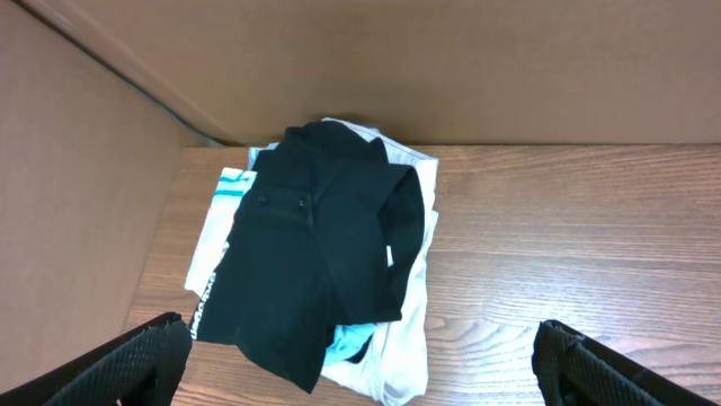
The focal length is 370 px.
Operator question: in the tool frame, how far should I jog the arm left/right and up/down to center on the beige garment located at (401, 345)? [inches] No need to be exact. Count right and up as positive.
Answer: +2, -10
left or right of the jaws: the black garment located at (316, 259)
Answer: left
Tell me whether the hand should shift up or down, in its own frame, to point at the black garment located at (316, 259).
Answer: down
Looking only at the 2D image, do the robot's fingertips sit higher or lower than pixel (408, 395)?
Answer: higher
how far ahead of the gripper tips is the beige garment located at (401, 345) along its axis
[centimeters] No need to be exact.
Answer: 24
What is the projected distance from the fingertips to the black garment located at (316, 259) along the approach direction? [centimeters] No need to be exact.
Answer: 21
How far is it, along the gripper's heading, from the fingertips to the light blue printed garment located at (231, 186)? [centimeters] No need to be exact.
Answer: 34
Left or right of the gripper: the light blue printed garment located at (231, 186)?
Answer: left
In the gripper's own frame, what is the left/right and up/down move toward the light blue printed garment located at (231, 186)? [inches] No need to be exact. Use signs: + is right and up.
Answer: -6, -4
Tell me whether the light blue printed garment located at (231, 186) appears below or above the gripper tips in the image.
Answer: above
